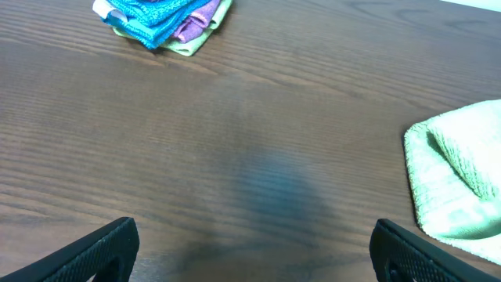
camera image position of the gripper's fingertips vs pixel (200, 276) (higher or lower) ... higher
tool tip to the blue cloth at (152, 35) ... 24.1cm
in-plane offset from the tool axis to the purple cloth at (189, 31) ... 7.3cm left, 5.7cm up
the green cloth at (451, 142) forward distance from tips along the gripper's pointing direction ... 16.0cm
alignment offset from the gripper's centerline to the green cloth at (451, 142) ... 20.3cm right, 4.1cm down
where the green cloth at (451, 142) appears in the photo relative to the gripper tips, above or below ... above
